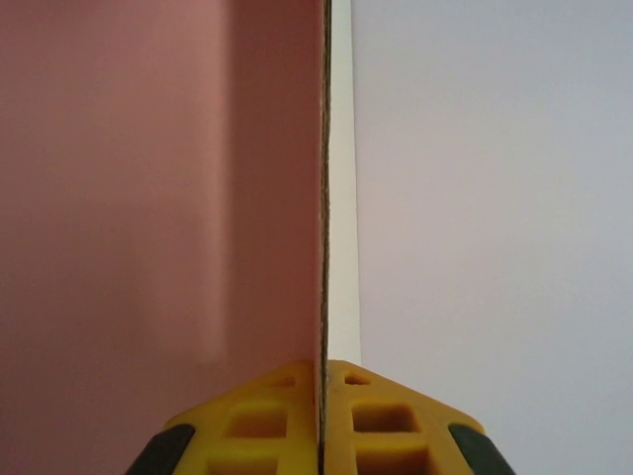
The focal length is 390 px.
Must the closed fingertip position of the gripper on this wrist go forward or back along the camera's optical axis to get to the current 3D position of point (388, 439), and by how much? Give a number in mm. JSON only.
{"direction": "back", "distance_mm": 33}

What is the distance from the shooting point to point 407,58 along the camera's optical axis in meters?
0.433

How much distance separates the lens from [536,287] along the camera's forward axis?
1.329ft

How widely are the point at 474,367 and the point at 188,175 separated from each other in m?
0.429

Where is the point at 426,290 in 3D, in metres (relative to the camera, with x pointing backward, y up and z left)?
(-0.451, -0.062, -0.126)

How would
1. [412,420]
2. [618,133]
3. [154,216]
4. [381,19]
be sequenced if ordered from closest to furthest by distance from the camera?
[412,420], [154,216], [618,133], [381,19]

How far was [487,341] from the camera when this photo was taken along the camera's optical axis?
1.407ft

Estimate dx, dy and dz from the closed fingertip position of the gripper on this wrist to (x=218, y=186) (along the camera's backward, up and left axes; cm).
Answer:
(-1.0, 4.9, 2.8)

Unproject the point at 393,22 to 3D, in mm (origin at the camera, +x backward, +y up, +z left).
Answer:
(-434, 243, -84)

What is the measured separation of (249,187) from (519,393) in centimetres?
43.8

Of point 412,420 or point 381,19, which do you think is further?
point 381,19

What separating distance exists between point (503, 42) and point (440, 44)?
0.063 m

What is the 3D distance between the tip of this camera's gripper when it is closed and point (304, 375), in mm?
12

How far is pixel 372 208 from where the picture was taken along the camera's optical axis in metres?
0.468

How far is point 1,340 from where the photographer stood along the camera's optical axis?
94 mm

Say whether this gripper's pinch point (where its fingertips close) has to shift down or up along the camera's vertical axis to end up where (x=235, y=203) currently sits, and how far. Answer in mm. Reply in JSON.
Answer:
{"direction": "up", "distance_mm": 45}

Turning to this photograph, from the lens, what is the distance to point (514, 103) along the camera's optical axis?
397 mm

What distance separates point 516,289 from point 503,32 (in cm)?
26.9

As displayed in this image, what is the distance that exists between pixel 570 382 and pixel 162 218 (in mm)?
454

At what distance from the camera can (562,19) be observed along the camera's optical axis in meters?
0.374

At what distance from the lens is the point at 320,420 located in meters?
0.065

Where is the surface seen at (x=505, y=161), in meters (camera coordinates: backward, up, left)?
(-0.406, 0.080, -0.198)

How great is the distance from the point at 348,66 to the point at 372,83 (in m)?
0.036

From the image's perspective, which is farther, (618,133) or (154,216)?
(618,133)

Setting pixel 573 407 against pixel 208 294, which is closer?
pixel 208 294

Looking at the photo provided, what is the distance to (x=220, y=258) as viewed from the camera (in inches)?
4.10

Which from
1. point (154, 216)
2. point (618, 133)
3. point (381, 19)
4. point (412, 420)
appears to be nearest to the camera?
point (412, 420)
